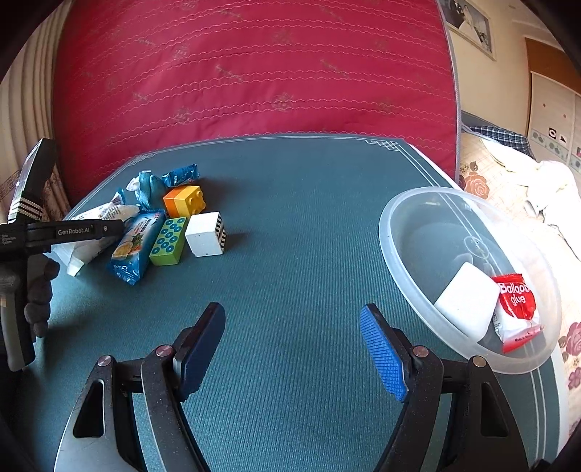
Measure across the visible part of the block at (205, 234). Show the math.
Physical size ≈ 4.0 cm
Edge pixels: (202, 213), (208, 255)
Size in the image = √((208 - 202)² + (255 - 213)²) = 42 px
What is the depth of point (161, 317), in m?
0.15
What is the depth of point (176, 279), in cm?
18.4
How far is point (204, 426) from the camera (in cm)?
9.6
